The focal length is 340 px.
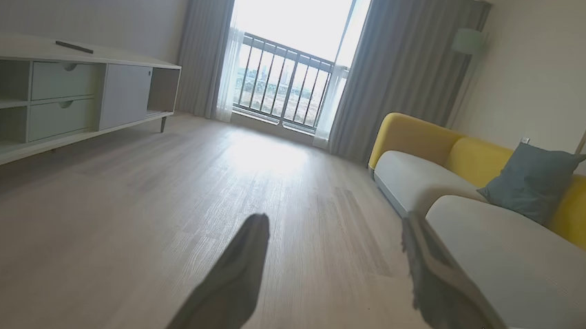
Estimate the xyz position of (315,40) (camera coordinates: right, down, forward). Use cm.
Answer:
(25.0, -138.3, 384.9)

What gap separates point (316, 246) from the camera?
4.981ft

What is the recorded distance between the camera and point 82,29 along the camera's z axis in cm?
207.2

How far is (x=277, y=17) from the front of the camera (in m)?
3.790

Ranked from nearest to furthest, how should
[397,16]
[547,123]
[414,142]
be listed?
1. [547,123]
2. [414,142]
3. [397,16]

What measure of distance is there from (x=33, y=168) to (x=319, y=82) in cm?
291.7

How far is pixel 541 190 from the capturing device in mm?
1588

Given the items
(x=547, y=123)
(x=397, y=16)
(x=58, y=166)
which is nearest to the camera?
(x=58, y=166)

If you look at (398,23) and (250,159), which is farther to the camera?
(398,23)

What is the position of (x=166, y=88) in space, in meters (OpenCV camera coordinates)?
(-0.852, -0.517, 2.494)

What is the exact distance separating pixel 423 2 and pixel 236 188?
3067 millimetres

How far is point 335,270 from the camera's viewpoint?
1353 mm

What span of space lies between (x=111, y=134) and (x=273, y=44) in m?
2.091

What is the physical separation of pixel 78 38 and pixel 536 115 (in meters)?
3.165

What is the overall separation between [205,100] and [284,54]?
3.254 ft

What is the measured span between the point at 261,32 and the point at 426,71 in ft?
6.227

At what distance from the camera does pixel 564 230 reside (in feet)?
4.840

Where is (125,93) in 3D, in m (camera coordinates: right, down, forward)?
(-0.846, -0.361, 1.883)

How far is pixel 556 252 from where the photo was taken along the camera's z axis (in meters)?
1.125

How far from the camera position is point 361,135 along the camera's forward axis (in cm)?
393.3

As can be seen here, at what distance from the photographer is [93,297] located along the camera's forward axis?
0.931 metres

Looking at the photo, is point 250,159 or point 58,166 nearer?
point 58,166

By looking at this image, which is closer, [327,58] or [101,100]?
[101,100]
